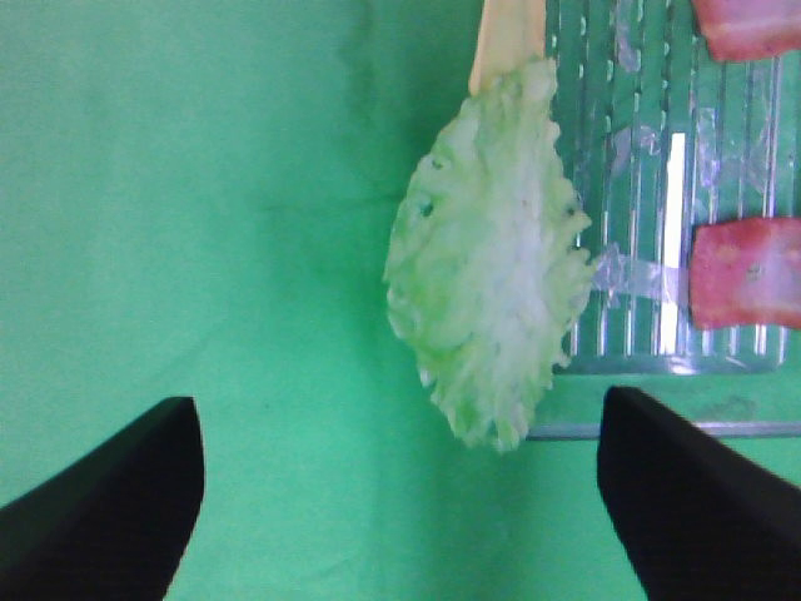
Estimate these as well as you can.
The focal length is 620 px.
| hand-frame displacement to the lettuce at [494, 268] | Right 1 inch, up 0 inches and forward 3 inches |
